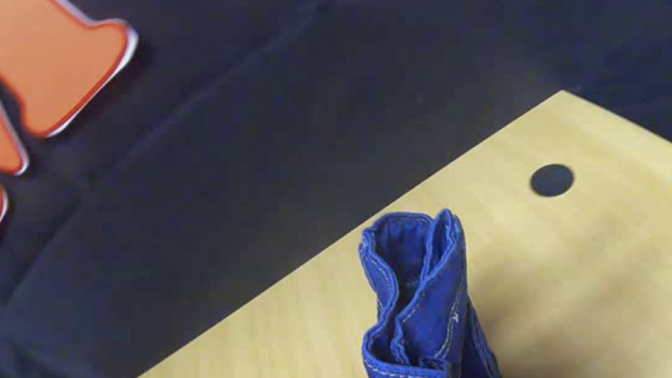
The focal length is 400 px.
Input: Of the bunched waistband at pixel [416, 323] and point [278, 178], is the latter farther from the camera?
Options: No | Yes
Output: Yes
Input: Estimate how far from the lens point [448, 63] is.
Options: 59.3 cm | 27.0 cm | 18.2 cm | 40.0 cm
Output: 40.0 cm
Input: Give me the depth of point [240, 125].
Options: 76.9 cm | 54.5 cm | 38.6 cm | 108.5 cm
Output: 38.6 cm
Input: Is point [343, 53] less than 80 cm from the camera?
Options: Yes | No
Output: Yes
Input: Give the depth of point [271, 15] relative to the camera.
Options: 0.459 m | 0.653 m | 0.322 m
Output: 0.322 m
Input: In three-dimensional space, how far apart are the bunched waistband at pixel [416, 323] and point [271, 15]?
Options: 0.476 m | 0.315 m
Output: 0.315 m
